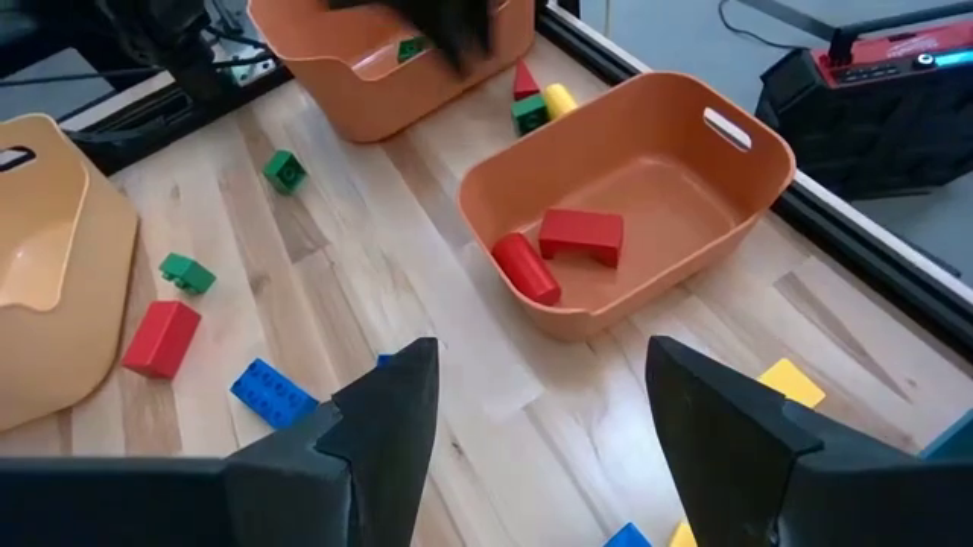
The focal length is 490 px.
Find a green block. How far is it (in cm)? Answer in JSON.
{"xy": [285, 173], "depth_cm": 49.9}
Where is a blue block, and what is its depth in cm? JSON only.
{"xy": [262, 388], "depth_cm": 37.4}
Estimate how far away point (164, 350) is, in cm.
41.2
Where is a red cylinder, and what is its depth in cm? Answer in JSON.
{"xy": [514, 256], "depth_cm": 37.7}
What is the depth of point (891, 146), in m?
1.160
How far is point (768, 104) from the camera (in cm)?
114.9
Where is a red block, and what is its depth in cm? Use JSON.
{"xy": [167, 328], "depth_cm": 41.4}
